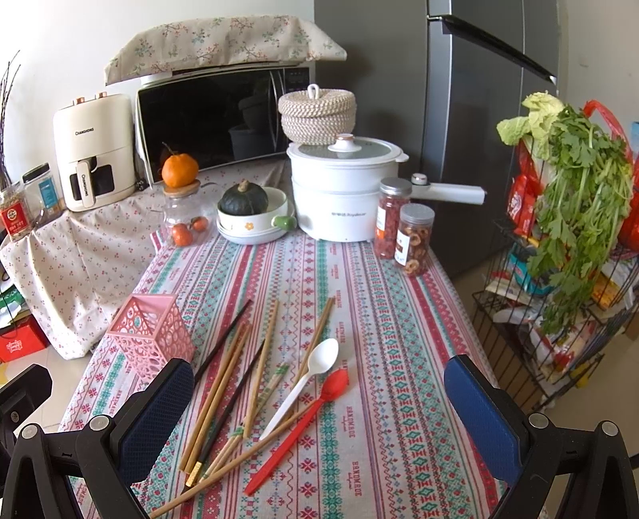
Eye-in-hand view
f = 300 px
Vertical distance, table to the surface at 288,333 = 0.0 centimeters.
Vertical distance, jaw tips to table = 21.4 centimeters.
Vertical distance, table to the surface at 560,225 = 21.5 centimeters.
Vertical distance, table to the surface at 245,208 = 8.4 centimeters.
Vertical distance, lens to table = 31.9 centimeters.
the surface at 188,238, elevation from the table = 2.0 centimeters.
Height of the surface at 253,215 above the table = 7.8 centimeters.
